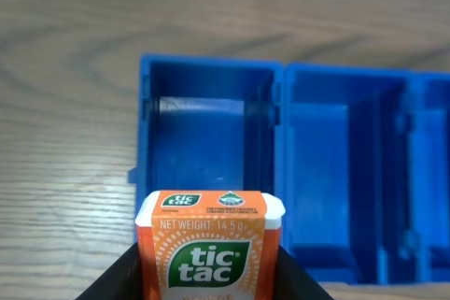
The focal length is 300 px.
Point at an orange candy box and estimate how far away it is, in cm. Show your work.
Pixel: (210, 234)
Endpoints: (140, 254), (277, 254)
Span in pixels = 277 - 140 = 137 px
Physical span ≈ 3.2 cm
Depth = focal length * physical span / span in pixels = 300 * 3.2 / 137 = 7.0 cm
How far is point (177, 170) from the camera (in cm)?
27.7
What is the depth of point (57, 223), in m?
0.267
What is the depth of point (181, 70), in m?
0.217
